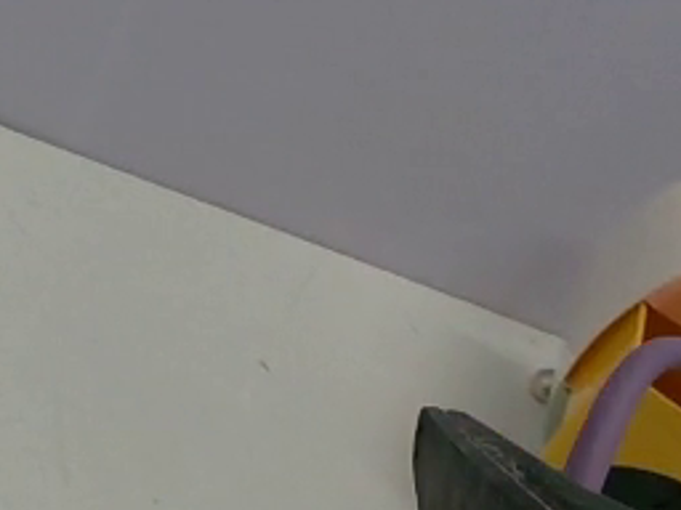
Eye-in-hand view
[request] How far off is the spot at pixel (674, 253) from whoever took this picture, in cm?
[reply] 70.2 centimetres
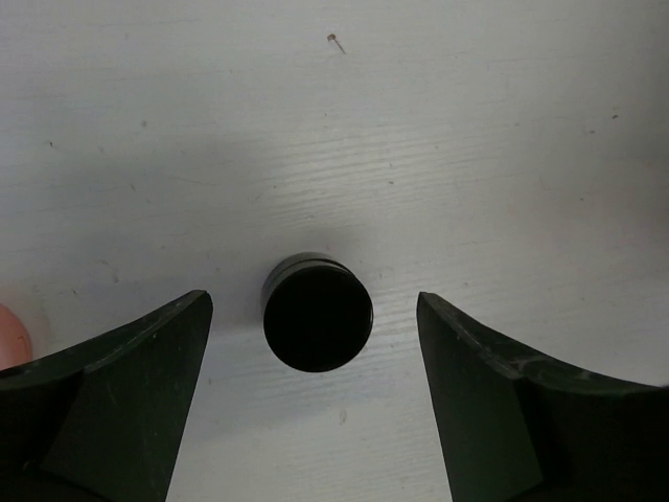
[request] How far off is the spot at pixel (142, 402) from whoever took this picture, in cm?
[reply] 9.7 centimetres
